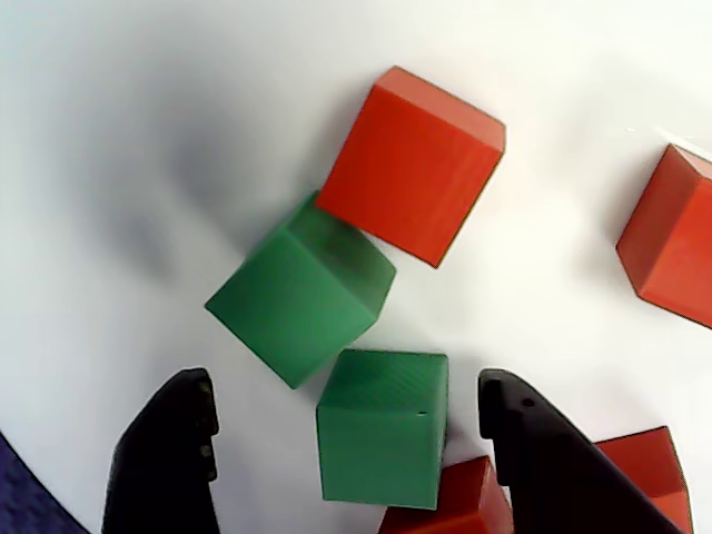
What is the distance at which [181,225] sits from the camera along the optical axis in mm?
116

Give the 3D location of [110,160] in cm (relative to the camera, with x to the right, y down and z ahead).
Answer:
(-6.0, -2.1, 11.3)

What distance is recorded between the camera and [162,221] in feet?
0.381

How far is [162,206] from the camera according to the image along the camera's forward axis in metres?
0.115

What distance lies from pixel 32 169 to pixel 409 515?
0.373ft

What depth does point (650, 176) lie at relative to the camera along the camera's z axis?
97 mm

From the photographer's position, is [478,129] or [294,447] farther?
[294,447]

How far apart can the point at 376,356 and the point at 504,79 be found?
58mm

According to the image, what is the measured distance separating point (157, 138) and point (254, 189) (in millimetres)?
23

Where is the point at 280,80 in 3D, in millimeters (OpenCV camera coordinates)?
(-21, -32, 101)

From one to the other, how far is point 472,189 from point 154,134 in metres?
0.064

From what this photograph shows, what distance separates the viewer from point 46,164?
11.5 cm

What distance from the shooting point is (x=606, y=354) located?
0.113 meters

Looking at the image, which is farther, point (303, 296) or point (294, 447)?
point (294, 447)

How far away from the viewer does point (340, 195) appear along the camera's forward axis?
0.296ft

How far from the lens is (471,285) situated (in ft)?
0.362

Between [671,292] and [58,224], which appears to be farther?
[58,224]

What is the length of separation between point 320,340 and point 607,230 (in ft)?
0.174

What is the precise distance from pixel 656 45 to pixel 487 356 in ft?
0.219

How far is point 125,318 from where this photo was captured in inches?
5.03

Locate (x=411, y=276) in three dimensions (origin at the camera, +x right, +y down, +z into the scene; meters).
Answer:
(0.002, 0.002, 0.112)
